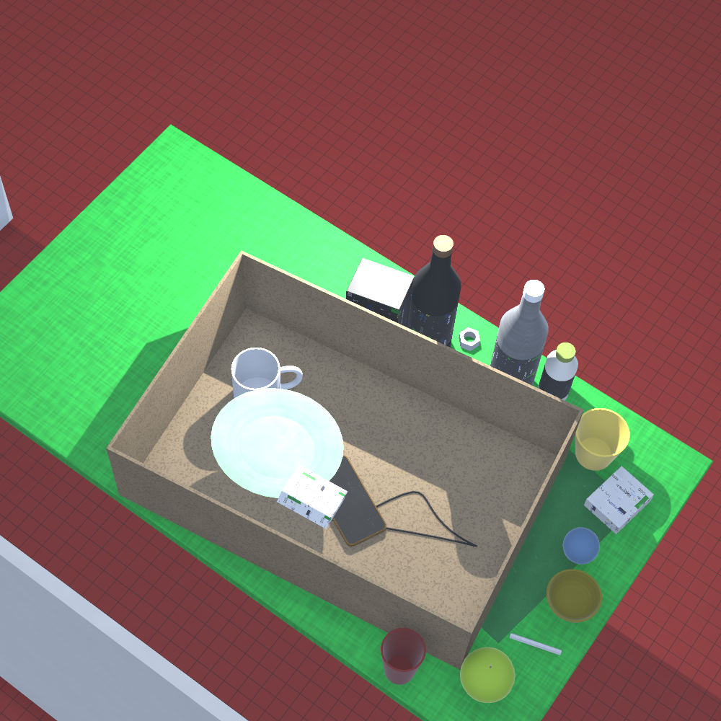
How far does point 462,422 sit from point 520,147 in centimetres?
136.4

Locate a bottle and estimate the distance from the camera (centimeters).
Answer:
(435,295), 222.8 centimeters

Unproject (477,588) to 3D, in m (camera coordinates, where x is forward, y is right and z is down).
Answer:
(2.205, 0.181, 0.352)

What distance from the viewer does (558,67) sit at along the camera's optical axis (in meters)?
3.663

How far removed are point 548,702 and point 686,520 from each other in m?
1.036

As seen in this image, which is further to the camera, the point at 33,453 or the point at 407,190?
the point at 407,190

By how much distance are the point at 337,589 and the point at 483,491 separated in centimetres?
31.2

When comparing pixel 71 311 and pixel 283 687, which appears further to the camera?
pixel 283 687

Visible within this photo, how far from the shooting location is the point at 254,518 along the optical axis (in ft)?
7.379

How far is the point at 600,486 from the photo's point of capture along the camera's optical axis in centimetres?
227.1

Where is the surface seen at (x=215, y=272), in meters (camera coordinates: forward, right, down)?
(2.475, -0.251, -0.152)

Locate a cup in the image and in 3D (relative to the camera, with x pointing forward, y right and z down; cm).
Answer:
(402, 655), at (214.5, 6.3, 44.2)

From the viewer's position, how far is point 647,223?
343.4 cm

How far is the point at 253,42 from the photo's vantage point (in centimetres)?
366.8

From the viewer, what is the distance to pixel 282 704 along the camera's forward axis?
283.6 centimetres

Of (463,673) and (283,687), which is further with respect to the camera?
(283,687)

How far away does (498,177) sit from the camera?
3.486m

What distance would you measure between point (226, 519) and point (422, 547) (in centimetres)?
32.5

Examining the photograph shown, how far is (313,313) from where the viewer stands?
2335mm
